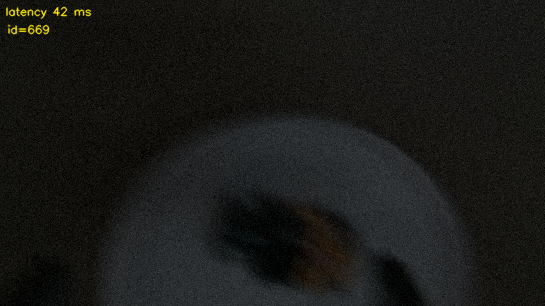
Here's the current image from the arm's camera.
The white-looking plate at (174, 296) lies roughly 13 centimeters from the fingertips.
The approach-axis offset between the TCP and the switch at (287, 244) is 7 centimeters.
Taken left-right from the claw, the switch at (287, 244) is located 3 centimeters right.
